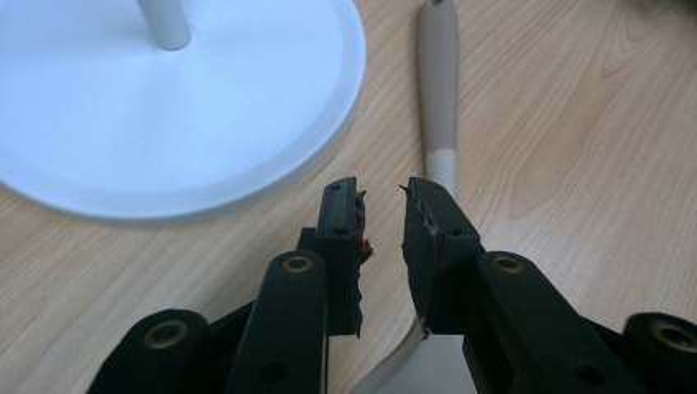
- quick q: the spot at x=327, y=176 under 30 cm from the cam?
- Yes.
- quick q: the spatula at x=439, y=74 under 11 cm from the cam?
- No.
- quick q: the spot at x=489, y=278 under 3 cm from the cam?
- No.
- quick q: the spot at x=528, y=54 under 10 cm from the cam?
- No.
